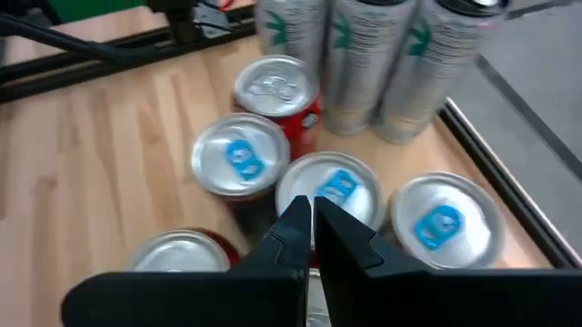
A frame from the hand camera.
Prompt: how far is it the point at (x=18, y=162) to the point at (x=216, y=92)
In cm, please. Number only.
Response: 34.2

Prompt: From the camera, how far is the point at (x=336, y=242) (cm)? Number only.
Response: 7.4

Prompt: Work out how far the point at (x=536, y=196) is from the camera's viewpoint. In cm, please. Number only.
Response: 131.1

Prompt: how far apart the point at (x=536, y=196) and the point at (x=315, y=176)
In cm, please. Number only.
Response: 159.7

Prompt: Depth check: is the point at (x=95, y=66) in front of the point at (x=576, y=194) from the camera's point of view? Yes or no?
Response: yes

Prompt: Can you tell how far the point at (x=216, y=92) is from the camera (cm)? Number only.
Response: 54.2

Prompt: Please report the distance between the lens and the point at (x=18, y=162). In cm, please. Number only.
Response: 47.9

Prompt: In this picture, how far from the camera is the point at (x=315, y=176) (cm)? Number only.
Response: 15.7

